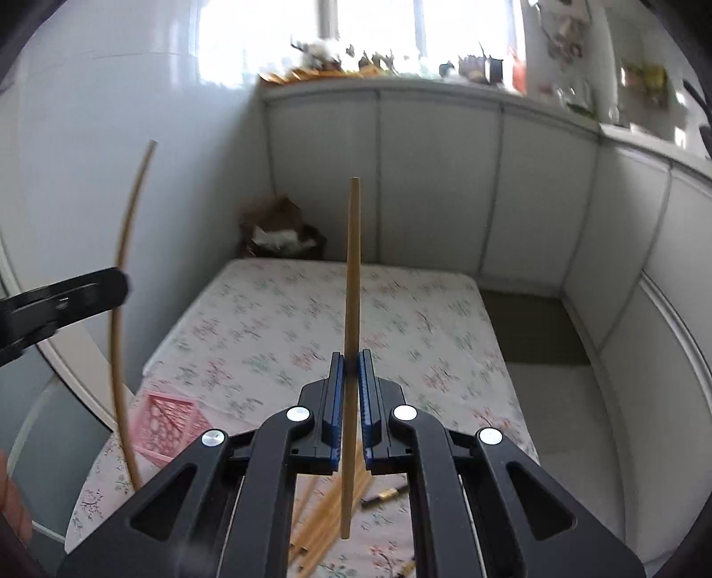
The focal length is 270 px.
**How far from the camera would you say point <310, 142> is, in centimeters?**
83.8 cm

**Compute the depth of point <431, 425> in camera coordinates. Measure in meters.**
0.073 m

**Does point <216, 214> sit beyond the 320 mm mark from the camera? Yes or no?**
yes

